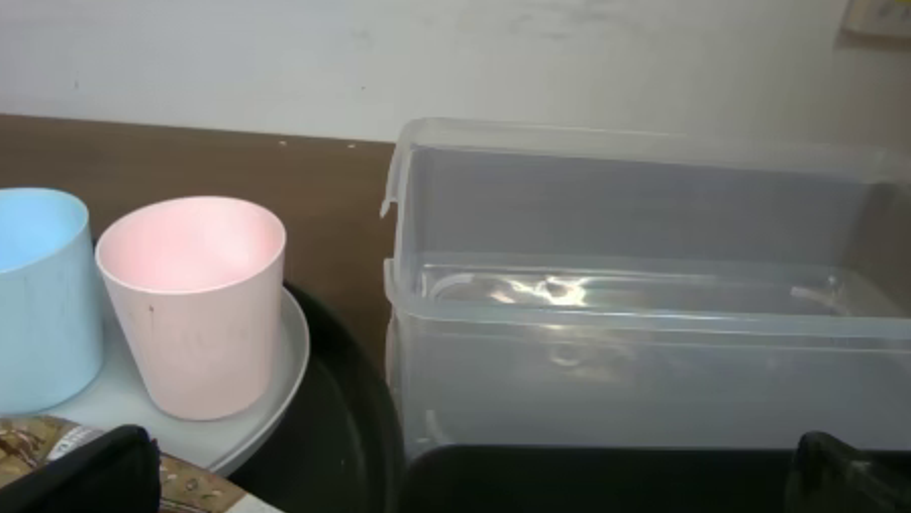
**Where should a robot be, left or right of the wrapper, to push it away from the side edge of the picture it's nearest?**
left

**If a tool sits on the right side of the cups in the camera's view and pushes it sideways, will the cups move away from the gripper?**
yes

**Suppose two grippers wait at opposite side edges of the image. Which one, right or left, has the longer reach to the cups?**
right

